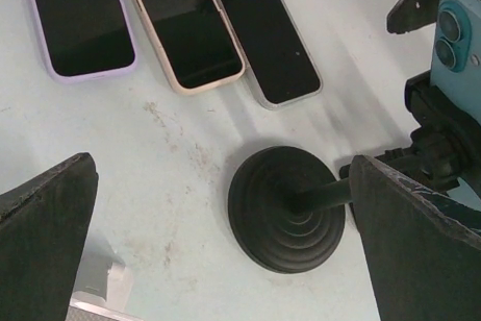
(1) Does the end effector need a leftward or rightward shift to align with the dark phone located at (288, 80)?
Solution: right
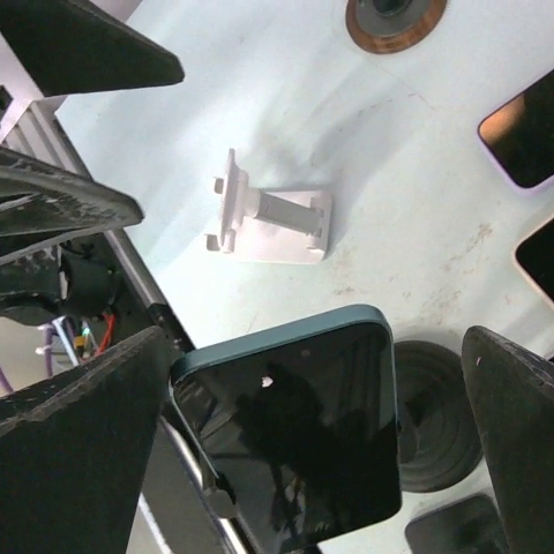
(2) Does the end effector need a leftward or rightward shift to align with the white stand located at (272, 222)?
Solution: left
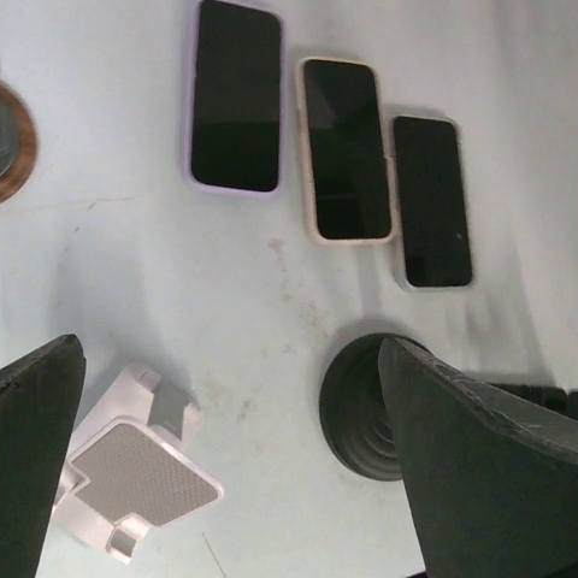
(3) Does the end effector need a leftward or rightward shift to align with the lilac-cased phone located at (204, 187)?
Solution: left
